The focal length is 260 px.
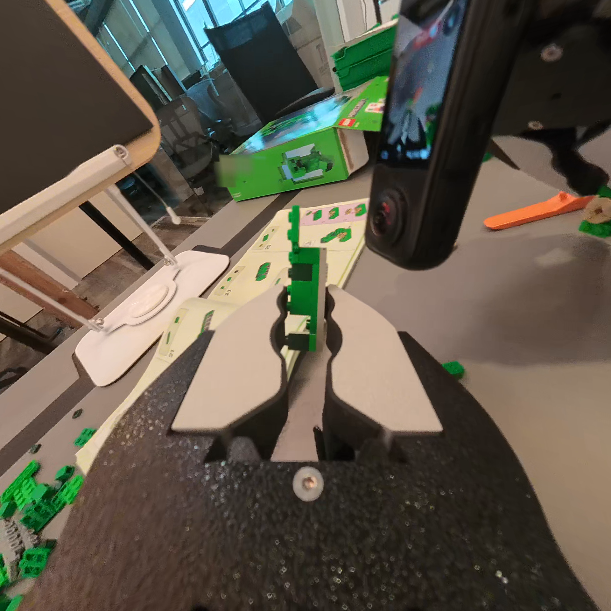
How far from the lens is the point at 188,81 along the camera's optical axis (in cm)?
423.1

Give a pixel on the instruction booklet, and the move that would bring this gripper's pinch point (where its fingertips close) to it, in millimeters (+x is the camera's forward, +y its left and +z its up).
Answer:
(274, 264), offset (176, 39, 42)

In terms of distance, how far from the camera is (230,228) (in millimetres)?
464

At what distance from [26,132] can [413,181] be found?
1.205 ft

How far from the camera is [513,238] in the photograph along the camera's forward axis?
0.212m

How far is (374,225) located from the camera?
0.125m

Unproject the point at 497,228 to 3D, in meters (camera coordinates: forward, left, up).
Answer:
(0.220, -0.165, 0.067)

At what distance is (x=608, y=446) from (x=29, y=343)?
2.097 meters

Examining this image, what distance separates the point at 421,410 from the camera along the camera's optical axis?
0.068 m

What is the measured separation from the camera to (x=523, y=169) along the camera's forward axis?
6.52 inches

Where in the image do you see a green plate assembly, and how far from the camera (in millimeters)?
(305, 281), 118 millimeters

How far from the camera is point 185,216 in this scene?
3056 mm

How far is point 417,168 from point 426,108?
0.018 m

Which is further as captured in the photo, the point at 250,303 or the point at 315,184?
the point at 315,184

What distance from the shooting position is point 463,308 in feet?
0.616

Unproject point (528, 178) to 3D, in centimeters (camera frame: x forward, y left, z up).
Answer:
(25.1, -21.8, 12.5)

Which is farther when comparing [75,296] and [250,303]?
[75,296]

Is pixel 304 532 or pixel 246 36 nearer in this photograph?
pixel 304 532

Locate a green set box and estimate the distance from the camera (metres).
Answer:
(297, 162), 0.415 metres

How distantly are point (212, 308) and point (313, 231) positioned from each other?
0.163 meters
